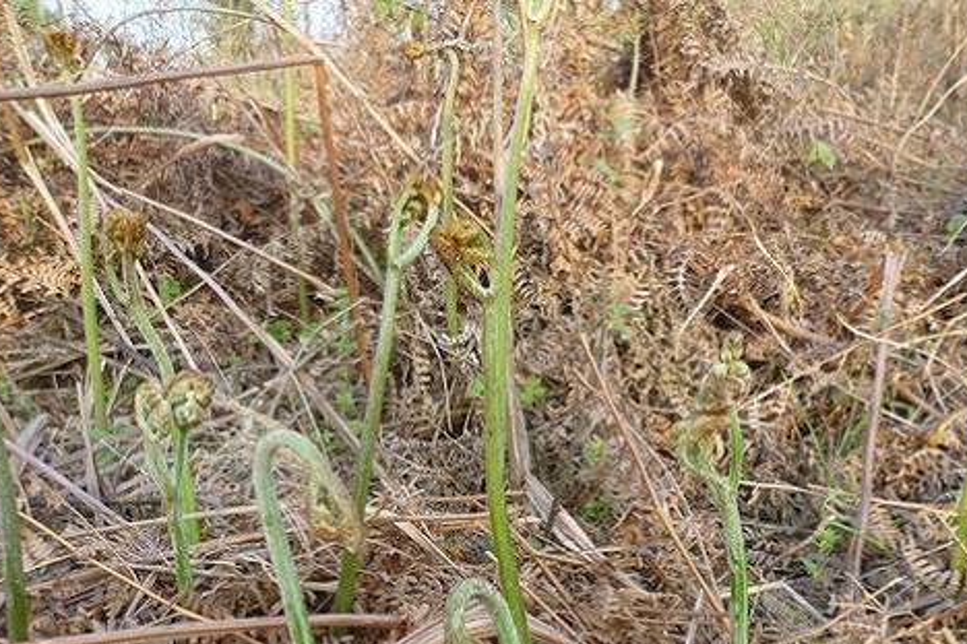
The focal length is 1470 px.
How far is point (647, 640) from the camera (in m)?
0.90
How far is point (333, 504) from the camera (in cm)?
77.9
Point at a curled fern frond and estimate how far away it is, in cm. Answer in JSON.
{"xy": [383, 353], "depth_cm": 81.6}
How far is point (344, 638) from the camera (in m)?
0.85
